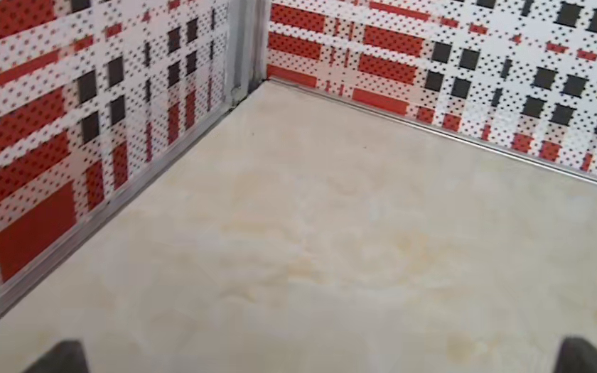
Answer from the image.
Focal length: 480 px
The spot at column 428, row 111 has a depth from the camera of 55 cm.
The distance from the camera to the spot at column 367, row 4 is 51 cm.
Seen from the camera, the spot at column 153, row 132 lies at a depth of 47 cm.
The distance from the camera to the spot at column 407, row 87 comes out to 55 cm.
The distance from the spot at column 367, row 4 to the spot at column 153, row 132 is 26 cm.
